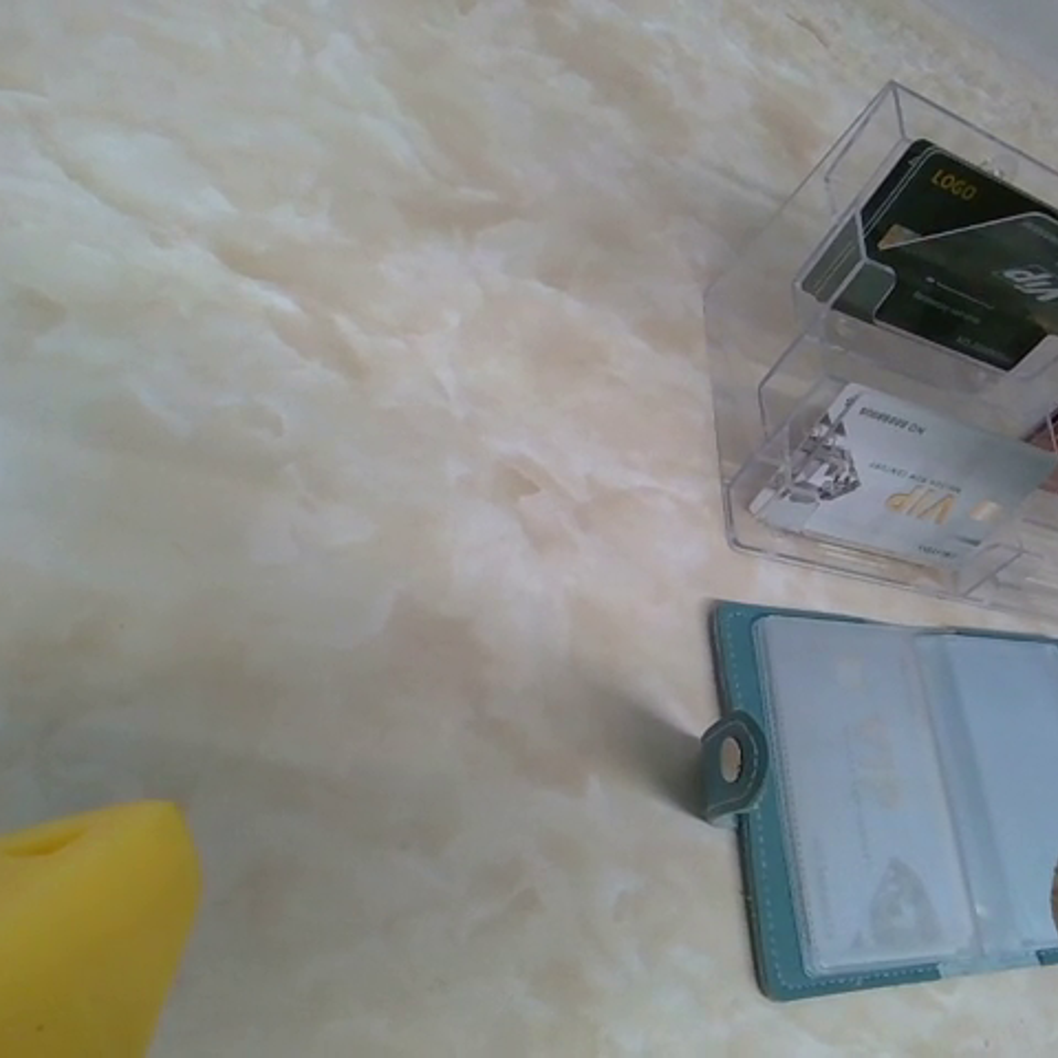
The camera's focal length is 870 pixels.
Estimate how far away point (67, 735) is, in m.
0.166
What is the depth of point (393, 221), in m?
0.261
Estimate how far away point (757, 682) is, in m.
0.243
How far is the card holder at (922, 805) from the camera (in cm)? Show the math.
Real size ≈ 9.9 cm
Opposite edges: (900, 627), (947, 976)
Apparent size = √((947 − 900)² + (976 − 627)²) = 352 px
Distance from the camera = focal length × real size / apparent size = 870 × 9.9 / 352 = 24.5 cm
